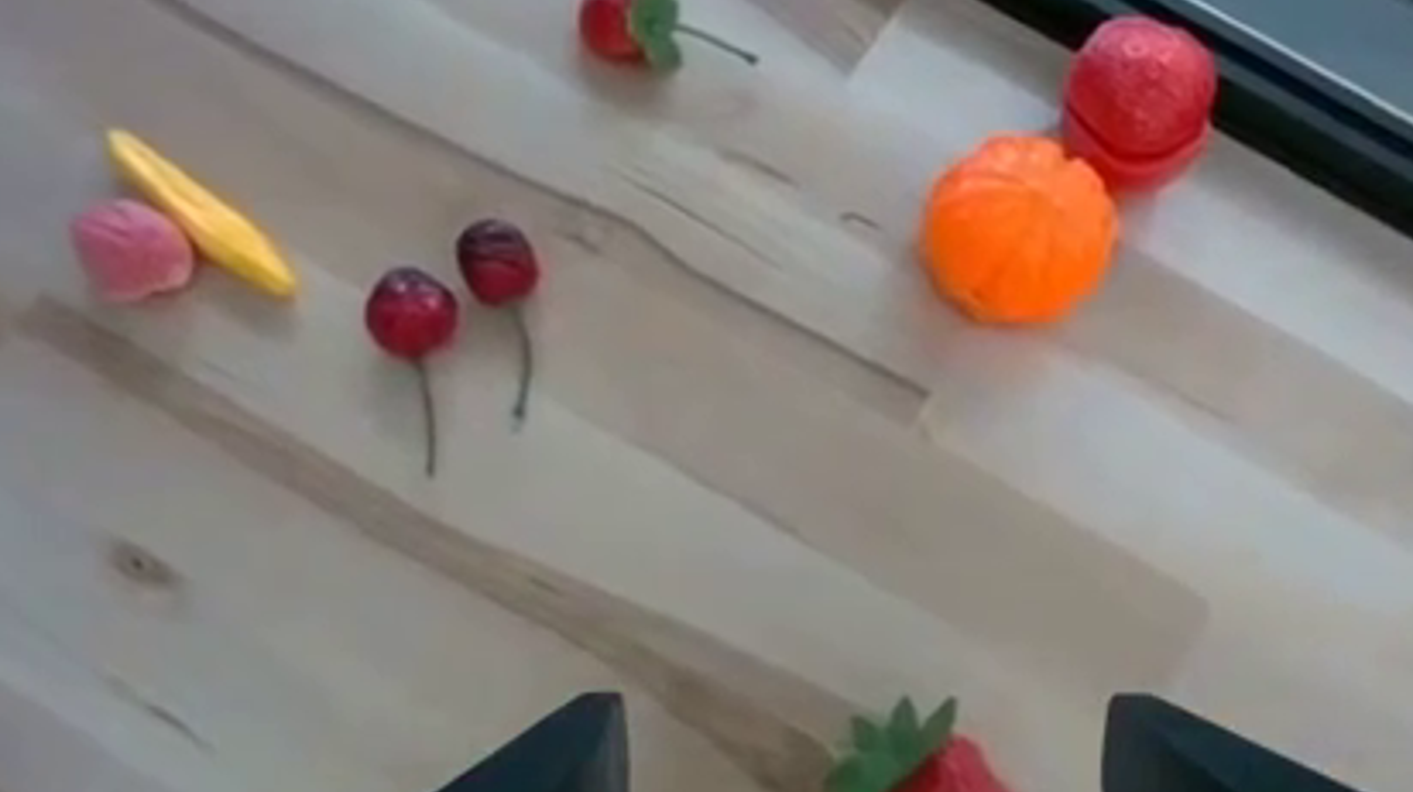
Operator: Is the orange fruit @ [1020, 210] small enough across to fit a 8 cm opening?
Robot: Yes.
Operator: In this image, which is closer: the green leafy cap @ [889, 745] or the red strawberry @ [632, 25]?
Robot: green leafy cap
